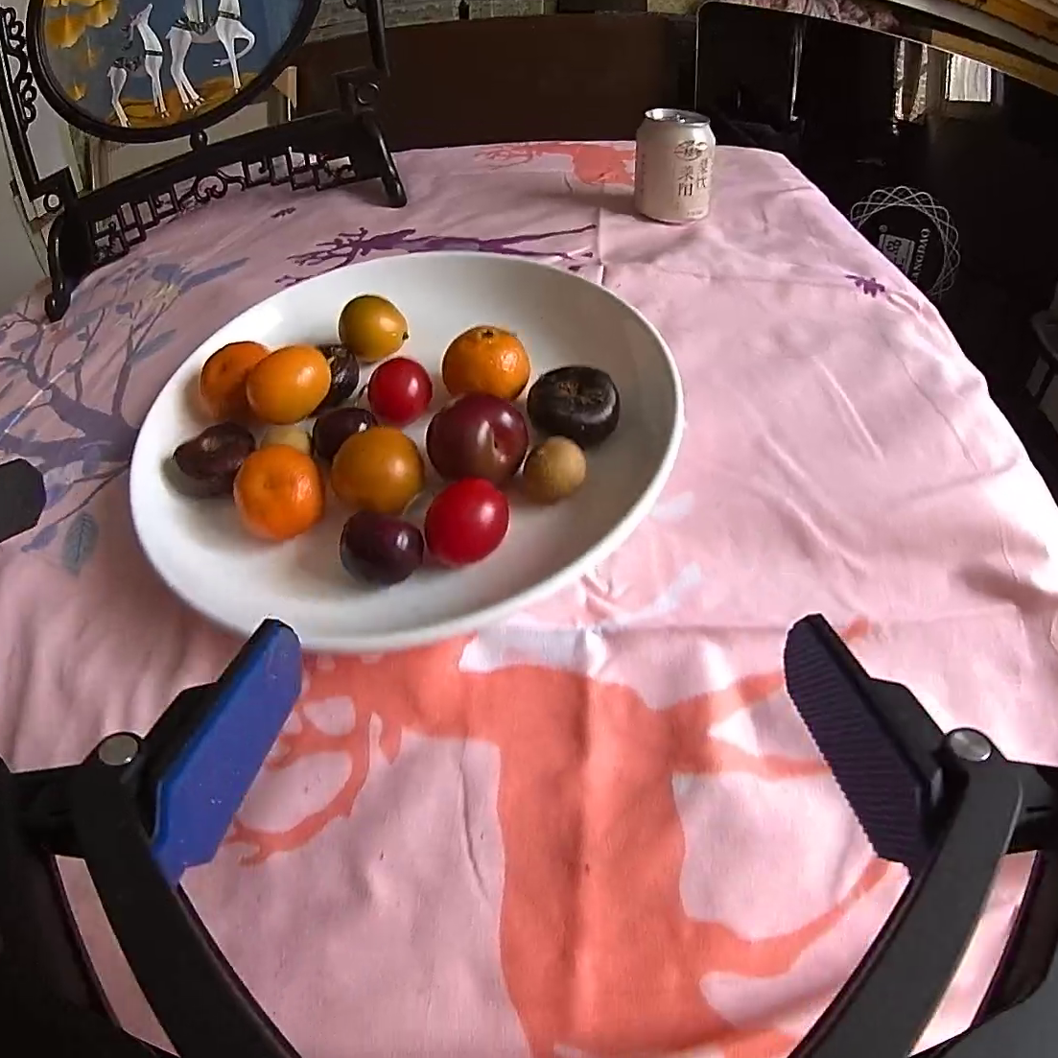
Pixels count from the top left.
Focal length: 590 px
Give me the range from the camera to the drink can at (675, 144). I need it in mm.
409mm
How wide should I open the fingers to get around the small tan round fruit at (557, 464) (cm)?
2.4cm
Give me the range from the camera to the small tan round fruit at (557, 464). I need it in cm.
22.7cm
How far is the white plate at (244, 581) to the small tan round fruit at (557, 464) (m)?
0.133m
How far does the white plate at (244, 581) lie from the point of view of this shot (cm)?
20.8cm
